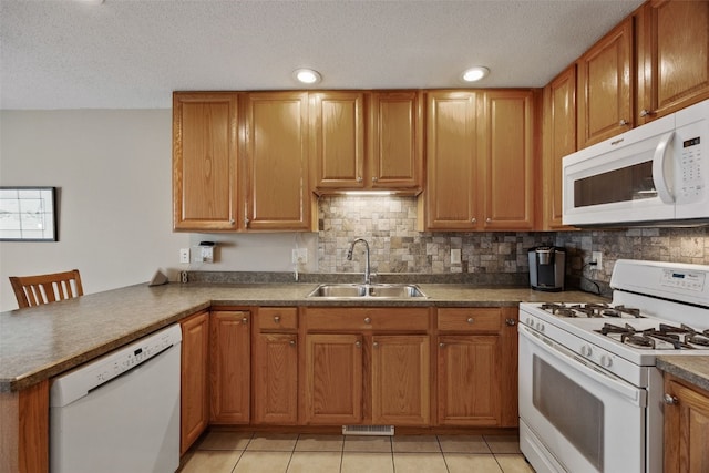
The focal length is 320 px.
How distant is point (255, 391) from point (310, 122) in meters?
1.76

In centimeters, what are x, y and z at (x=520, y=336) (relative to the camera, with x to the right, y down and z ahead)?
(92, 55, 178)

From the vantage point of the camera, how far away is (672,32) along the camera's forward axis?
4.25 ft

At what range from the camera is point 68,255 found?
8.48 feet

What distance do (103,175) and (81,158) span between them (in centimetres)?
22

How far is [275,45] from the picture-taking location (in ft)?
5.63

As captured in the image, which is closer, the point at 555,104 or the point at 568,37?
the point at 568,37

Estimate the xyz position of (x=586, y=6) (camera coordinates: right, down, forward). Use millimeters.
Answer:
(1038, -1030, 1438)

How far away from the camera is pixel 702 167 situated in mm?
1084

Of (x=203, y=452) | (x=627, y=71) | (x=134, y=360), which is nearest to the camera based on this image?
(x=134, y=360)

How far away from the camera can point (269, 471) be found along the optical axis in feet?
5.55

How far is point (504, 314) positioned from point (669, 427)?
2.96 feet

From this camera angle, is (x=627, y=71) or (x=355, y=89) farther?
(x=355, y=89)

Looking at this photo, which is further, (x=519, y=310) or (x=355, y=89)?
(x=355, y=89)

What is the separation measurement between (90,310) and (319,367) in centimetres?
123

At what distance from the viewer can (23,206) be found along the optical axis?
2578 mm

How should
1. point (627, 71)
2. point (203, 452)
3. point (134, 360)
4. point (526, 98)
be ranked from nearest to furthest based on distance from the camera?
1. point (134, 360)
2. point (627, 71)
3. point (203, 452)
4. point (526, 98)

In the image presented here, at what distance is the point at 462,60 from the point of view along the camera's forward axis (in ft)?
6.10

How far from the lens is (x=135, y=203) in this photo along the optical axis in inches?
102

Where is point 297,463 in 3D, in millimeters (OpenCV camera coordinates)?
(-311, 1237, 1751)

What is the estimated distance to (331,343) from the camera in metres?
1.91

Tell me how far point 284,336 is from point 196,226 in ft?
3.31

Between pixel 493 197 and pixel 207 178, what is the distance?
198cm
